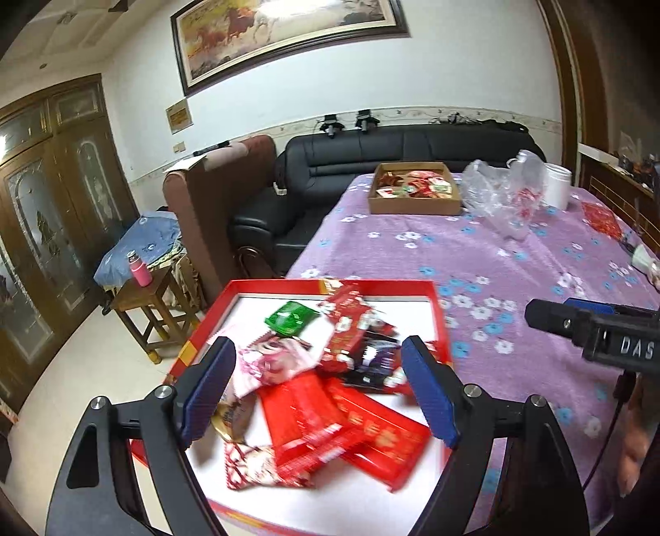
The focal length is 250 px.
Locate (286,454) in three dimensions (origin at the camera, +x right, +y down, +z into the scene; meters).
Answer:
(-0.020, 0.118, 0.131)

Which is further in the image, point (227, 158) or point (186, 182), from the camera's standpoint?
point (227, 158)

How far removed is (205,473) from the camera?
0.148m

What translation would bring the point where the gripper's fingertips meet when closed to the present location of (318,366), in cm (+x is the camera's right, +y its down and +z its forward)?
(0.1, 4.6, 7.4)

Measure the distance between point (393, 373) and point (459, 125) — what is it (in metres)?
1.741

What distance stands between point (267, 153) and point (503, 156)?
1643mm

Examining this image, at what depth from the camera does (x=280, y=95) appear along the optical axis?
5.176 feet

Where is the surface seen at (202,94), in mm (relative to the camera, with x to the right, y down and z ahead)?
(-1010, -1543, 1664)

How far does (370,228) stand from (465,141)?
135.3 centimetres

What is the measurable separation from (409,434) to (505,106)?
2.058 m

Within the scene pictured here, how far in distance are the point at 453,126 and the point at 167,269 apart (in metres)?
1.910

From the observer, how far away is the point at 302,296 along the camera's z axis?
0.319 metres

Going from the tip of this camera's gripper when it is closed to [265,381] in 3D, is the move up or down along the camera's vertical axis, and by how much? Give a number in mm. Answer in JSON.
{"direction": "down", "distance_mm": 54}

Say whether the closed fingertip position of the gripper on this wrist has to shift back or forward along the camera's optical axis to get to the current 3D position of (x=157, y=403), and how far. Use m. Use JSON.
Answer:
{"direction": "back", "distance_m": 0.068}

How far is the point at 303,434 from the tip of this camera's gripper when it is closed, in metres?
0.075

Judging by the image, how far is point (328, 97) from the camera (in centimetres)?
151.6

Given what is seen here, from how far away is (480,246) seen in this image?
359mm

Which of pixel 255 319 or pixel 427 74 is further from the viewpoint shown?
pixel 427 74

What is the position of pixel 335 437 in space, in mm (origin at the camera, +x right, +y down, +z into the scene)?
(12, 106, 136)

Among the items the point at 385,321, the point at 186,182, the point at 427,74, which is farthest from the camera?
the point at 427,74

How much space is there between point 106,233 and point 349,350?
317.6 cm

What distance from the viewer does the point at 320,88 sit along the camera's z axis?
4.876 feet

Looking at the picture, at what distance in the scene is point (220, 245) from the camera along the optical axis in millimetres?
1342

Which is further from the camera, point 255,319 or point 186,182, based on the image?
point 186,182

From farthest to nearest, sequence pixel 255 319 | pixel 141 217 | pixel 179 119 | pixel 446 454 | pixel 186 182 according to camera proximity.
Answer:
1. pixel 141 217
2. pixel 179 119
3. pixel 186 182
4. pixel 255 319
5. pixel 446 454

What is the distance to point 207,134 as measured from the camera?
1.900m

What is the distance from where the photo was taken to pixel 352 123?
1.566 meters
